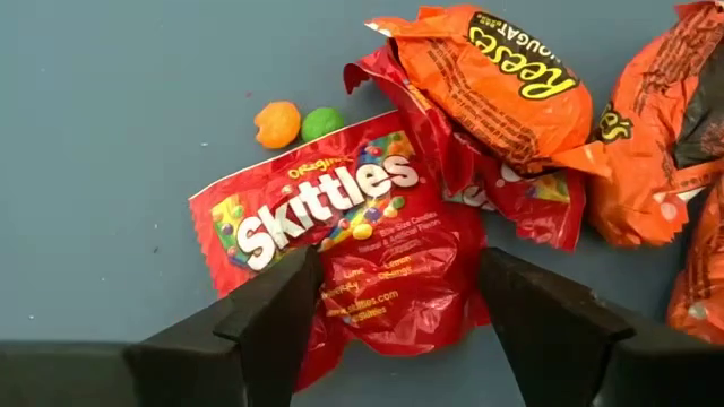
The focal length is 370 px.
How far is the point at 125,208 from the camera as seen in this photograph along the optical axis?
0.11 metres

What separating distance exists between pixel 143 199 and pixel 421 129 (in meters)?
0.08

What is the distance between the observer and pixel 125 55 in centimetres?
11.8

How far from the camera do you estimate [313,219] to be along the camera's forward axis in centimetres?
9.8

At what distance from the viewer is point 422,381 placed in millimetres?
99

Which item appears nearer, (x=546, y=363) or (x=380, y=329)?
(x=546, y=363)

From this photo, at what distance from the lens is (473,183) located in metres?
0.10

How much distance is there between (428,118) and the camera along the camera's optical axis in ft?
0.28

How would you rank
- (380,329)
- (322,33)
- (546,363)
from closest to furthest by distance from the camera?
(546,363), (380,329), (322,33)

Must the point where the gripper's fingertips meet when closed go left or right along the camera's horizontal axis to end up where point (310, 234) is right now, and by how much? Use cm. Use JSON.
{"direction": "left", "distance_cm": 2.5}

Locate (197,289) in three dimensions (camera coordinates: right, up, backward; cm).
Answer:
(-4.8, -2.4, -10.4)

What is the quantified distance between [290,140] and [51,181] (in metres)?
0.07

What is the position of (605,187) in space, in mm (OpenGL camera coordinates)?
(61, 5, -92)

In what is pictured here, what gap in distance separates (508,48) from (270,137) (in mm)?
67

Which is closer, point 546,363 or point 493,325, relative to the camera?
point 546,363

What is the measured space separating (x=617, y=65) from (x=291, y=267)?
11.2 centimetres

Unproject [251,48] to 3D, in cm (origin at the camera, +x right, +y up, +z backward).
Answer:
(-3.6, 5.1, -11.6)

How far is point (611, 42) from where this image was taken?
111 mm

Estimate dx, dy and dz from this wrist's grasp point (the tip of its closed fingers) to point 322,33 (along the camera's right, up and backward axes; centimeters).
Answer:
(-2.3, 7.4, -0.7)

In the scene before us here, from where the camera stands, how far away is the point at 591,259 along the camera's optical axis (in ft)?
0.34

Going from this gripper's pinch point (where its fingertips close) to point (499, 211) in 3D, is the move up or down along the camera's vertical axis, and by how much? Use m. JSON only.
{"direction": "up", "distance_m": 0.018}

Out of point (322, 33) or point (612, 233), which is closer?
point (612, 233)

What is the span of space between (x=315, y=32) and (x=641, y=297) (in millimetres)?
126

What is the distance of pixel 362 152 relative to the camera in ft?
0.33

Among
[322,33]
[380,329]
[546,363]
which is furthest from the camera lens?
[322,33]

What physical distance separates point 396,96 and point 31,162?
0.373ft

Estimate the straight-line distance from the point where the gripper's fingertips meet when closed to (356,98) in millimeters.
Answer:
54
